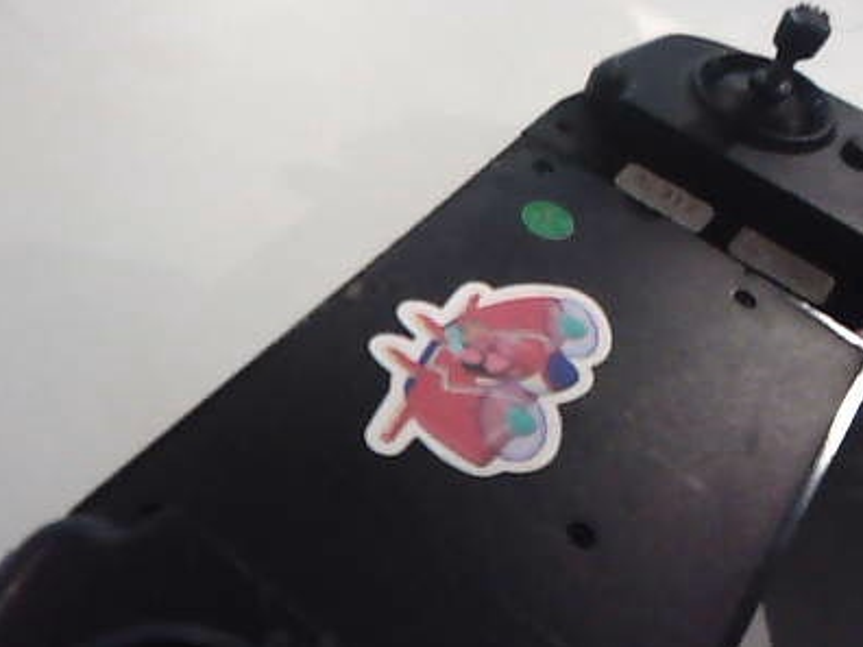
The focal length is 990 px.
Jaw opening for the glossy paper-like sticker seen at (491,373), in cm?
3.4 cm
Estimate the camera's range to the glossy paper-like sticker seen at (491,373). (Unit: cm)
16.0 cm
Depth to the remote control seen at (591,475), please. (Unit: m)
0.152 m
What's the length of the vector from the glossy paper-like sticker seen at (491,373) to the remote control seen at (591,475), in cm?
2.2 cm
